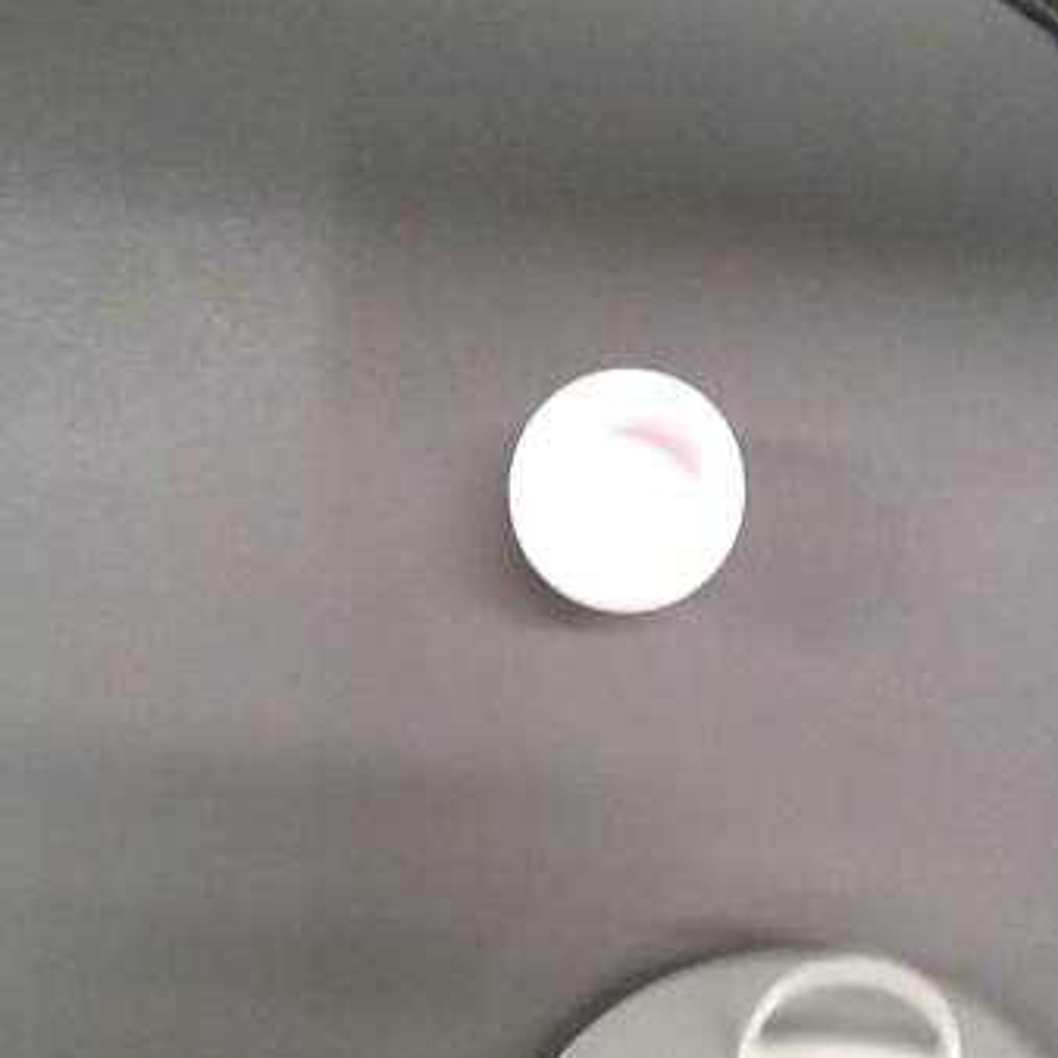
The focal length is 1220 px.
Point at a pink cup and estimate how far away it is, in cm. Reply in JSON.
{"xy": [630, 489], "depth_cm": 46.4}
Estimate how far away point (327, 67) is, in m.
0.462
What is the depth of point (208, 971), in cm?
51.9
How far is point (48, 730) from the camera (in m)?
0.507
